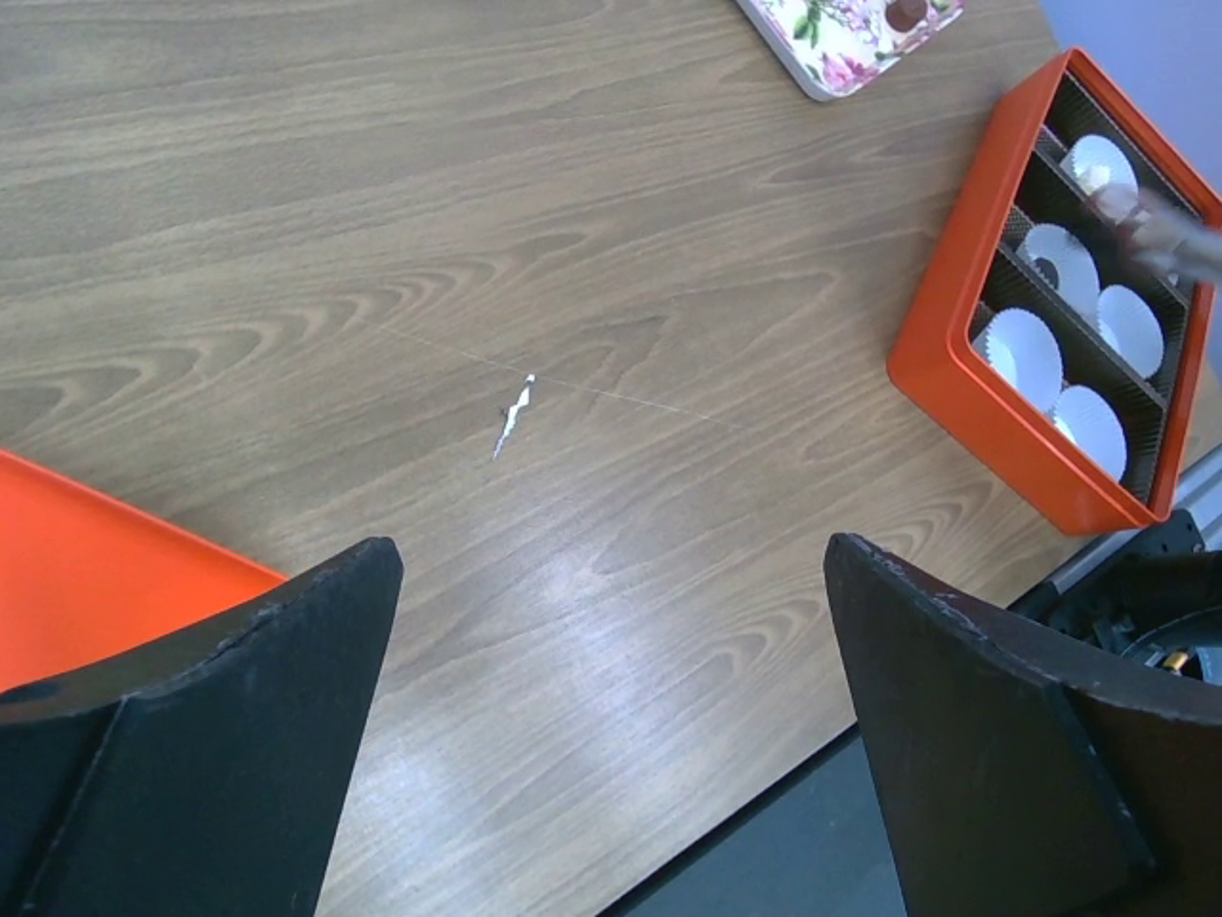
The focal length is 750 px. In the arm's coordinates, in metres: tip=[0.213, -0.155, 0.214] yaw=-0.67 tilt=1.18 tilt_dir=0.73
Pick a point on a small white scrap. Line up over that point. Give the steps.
Small white scrap: at (524, 400)
Going straight down, the gripper lands at: (429, 616)
Gap right in the picture ≈ 0.039 m
Gap up in the picture ≈ 0.106 m
Picture right, in the arm's axes = (cos(yaw), sin(yaw)) = (cos(-0.67), sin(-0.67)) = (0.784, -0.621)
Picture up, in the arm's axes = (-sin(yaw), cos(yaw)) = (0.621, 0.784)
Move = gap right × picture right + gap up × picture up = 0.039 × (0.784, -0.621) + 0.106 × (0.621, 0.784) = (0.096, 0.059) m
New position = tip + move = (0.213, -0.155) + (0.096, 0.059) = (0.309, -0.096) m
Distance to move = √(0.096² + 0.059²) = 0.113 m
Lined up to begin with (within 0.02 m)? 0.113 ≥ 0.02, so no
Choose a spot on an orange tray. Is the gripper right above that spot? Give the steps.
Orange tray: at (986, 234)
Going straight down, the gripper lands at: (429, 616)
Gap right in the picture ≈ 0.327 m
Gap up in the picture ≈ 0.245 m
Picture right, in the arm's axes = (cos(yaw), sin(yaw)) = (cos(-0.67), sin(-0.67)) = (0.784, -0.621)
Picture up, in the arm's axes = (-sin(yaw), cos(yaw)) = (0.621, 0.784)
Move = gap right × picture right + gap up × picture up = 0.327 × (0.784, -0.621) + 0.245 × (0.621, 0.784) = (0.409, -0.011) m
New position = tip + move = (0.213, -0.155) + (0.409, -0.011) = (0.622, -0.166) m
Distance to move = √(0.409² + (-0.011)²) = 0.409 m
Lined up (within 0.02 m)? 0.409 ≥ 0.02, so no
